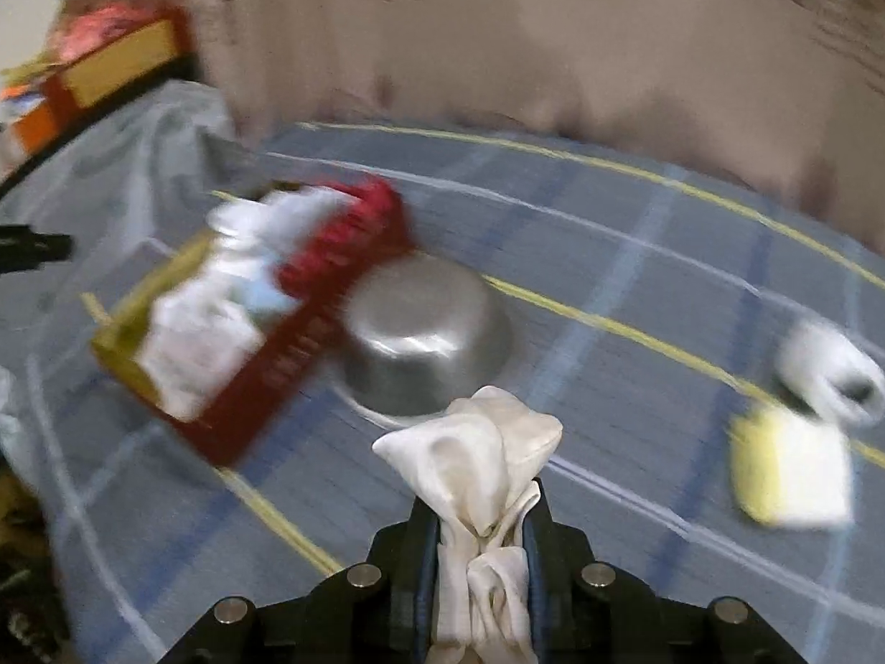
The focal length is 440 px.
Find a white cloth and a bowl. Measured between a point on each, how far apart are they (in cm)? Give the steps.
White cloth: at (473, 461), depth ≈ 10.6 cm
Bowl: at (425, 322), depth ≈ 24.2 cm
Gap in the image plane ≈ 5.8 cm
Depth gap = 24.2 - 10.6 = 13.6 cm
Distance = sqrt(gap in the image plane^2 + depth gap^2) = sqrt(5.8^2 + 13.6^2) = 14.8 cm
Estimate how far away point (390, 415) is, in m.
0.251
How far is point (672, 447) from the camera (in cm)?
22.9
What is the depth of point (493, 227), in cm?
36.5
